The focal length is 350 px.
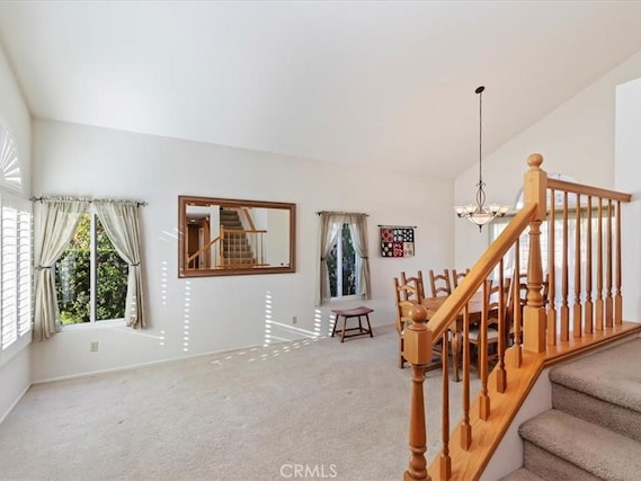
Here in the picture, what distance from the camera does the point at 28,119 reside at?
3.79 m

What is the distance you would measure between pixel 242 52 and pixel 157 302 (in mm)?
3060

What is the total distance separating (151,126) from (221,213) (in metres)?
1.33

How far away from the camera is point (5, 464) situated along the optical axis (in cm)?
245

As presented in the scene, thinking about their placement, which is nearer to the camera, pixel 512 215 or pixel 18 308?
pixel 18 308

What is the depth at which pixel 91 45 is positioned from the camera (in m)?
3.20

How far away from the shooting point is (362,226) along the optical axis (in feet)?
19.4

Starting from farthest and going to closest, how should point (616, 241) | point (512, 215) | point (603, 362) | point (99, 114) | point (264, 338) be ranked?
1. point (512, 215)
2. point (264, 338)
3. point (99, 114)
4. point (616, 241)
5. point (603, 362)

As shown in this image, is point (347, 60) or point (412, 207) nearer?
point (347, 60)

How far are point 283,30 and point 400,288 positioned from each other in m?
2.91

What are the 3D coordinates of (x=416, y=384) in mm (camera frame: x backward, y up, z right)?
(-1358, -562, 374)

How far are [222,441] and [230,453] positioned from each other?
184 millimetres

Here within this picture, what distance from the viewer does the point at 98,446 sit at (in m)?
2.62

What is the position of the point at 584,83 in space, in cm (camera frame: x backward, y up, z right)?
(-511, 233, 393)

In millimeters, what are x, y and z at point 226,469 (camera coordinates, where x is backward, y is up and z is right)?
(-2306, -1487, -606)

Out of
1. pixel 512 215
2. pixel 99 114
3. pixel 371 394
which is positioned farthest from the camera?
pixel 512 215

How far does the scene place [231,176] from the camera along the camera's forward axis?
193 inches

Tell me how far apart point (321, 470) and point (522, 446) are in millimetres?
1250

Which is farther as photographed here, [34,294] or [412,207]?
[412,207]

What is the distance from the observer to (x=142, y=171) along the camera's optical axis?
4367 millimetres

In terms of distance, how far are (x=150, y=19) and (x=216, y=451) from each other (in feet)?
11.4

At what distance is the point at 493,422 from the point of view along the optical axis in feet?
5.10

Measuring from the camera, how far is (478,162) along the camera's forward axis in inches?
258
